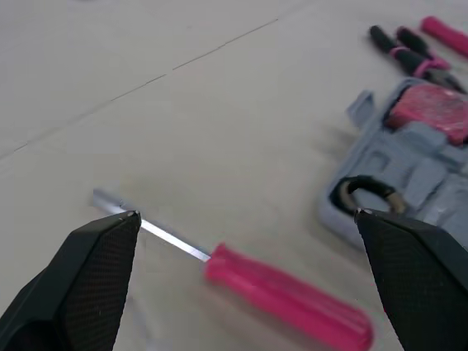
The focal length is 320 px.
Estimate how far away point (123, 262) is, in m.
0.088
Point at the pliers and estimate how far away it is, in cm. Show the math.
Location: (418, 61)
Edge pixels: (408, 73), (429, 48)
Apparent span = √((429 − 408)² + (73 − 48)²) = 33 px
Physical span ≈ 3.6 cm
Depth = focal length × physical span ÷ apparent span = 320 × 3.6 ÷ 33 = 34.9 cm
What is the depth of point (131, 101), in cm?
29.2
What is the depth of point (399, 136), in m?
0.261
